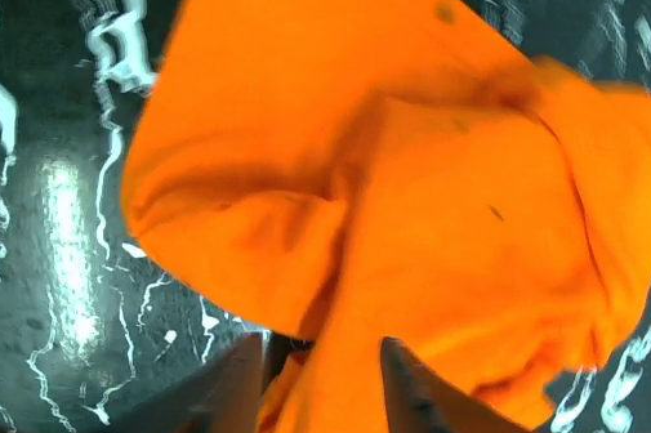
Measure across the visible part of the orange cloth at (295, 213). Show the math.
Real span ≈ 26.5 cm
Endpoints: (139, 127), (577, 368)
Span in the image = sqrt((577 - 139)^2 + (368 - 127)^2) = 500 px
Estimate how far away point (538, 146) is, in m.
0.220
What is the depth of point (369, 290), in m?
0.218
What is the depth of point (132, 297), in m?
0.247
